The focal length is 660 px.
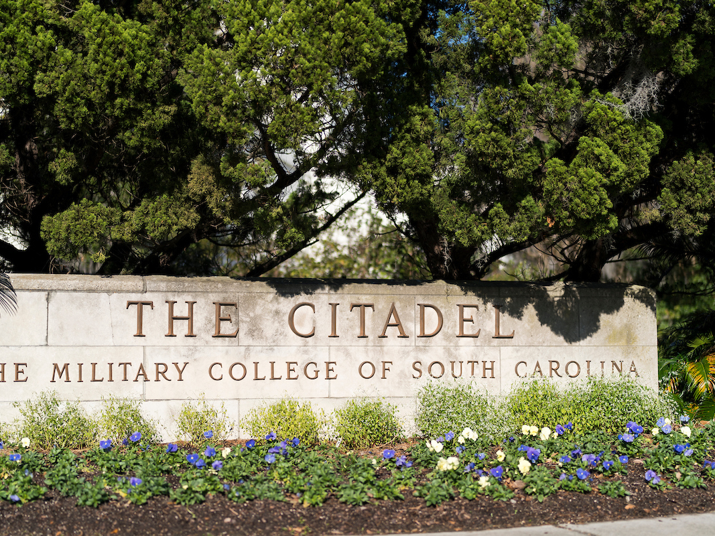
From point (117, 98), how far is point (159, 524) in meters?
4.03

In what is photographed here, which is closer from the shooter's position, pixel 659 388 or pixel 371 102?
pixel 371 102

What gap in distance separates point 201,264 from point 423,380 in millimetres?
4266

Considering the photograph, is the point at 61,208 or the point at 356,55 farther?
the point at 61,208

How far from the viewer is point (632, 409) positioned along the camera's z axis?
682cm

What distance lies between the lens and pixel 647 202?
7.43 metres

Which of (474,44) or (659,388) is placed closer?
(474,44)

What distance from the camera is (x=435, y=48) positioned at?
7015 millimetres

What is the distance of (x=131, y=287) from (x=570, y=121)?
4735mm

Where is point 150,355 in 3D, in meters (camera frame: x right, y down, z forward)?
(-2.13, 0.90, 6.74)

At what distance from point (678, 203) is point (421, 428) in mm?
3417

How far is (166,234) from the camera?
6730mm

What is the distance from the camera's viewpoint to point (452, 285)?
24.5ft

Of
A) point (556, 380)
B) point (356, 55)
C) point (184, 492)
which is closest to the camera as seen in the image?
point (184, 492)

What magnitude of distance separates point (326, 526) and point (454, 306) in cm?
361

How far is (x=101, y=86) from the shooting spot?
20.2 feet

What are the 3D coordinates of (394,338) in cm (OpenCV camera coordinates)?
(40, 77, 726)

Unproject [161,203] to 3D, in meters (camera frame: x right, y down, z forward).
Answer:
(-1.98, -0.65, 6.62)

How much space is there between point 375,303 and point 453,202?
1.46 meters

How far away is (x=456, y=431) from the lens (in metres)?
6.41

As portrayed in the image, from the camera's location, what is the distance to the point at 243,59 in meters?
5.85

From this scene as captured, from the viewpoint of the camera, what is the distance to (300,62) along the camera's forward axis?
5766 mm

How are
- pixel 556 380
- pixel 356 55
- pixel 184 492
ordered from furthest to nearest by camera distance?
pixel 556 380
pixel 356 55
pixel 184 492
